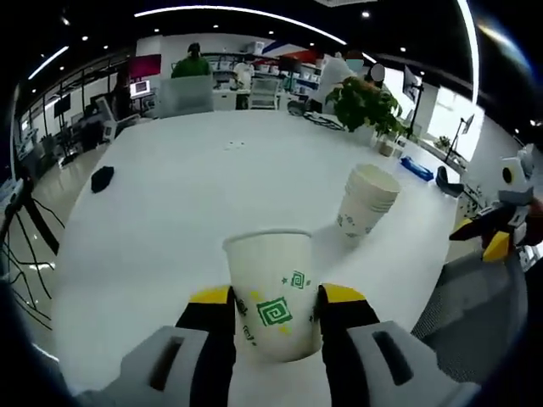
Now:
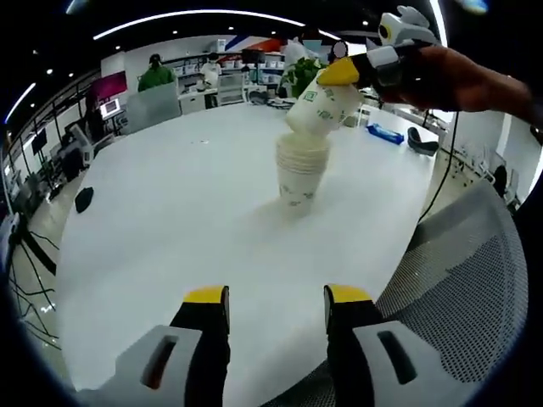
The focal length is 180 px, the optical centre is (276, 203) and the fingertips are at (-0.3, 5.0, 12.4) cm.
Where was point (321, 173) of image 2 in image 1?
[386, 212]
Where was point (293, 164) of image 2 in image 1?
[366, 199]
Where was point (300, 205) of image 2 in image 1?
[357, 238]
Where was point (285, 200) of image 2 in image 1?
[344, 230]
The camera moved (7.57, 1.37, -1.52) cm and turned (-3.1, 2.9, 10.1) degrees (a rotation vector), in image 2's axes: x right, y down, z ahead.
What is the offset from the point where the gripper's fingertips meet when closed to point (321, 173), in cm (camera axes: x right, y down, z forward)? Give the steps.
In image 1: (386, 212)
Lens distortion: too large to triangulate
Estimated depth: about 23.6 cm
Right of the camera: about 6.2 cm
Down from the camera: about -4.0 cm
From the fingertips = (right, down, depth) - fingertips = (6.2, -4.0, 23.6) - (-0.3, 5.0, 12.4) = (6.5, -9.0, 11.2) cm
Between the fingers? no
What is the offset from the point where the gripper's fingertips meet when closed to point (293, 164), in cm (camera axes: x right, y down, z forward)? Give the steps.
In image 1: (366, 199)
Lens distortion: too large to triangulate
Estimated depth: about 21.9 cm
Right of the camera = (x - centre x) * depth / focal length = (293 - 276) * 21.9 / 180 = 2.1 cm
Down from the camera = (y - centre y) * depth / focal length = (164 - 203) * 21.9 / 180 = -4.7 cm
From the fingertips = (right, down, depth) - fingertips = (2.1, -4.7, 21.9) - (-0.3, 5.0, 12.4) = (2.4, -9.7, 9.5) cm
Between the fingers? no
